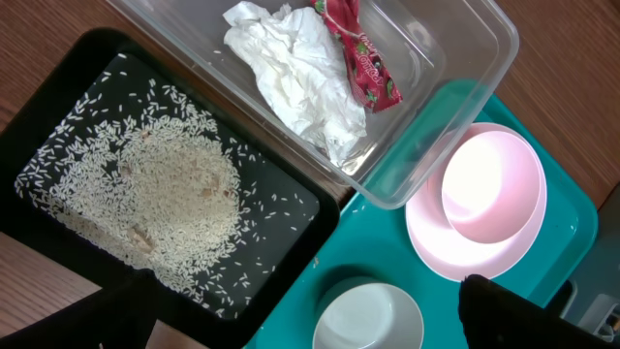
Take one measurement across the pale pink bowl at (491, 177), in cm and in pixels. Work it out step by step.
Actual size ~ 12.4 cm
Edges: (473, 239), (509, 132)
Apparent size = sqrt((509 - 473)**2 + (239 - 132)**2) = 113 px
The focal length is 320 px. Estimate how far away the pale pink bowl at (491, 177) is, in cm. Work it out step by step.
Distance from the camera = focal length * actual size / apparent size = 320 * 12.4 / 113 = 35.1 cm
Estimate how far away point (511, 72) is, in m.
0.38
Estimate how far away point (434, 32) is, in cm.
32.5
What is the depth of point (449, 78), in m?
0.34
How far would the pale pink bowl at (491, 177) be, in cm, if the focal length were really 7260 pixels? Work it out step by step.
Distance from the camera = focal length * actual size / apparent size = 7260 * 12.4 / 113 = 796.7 cm
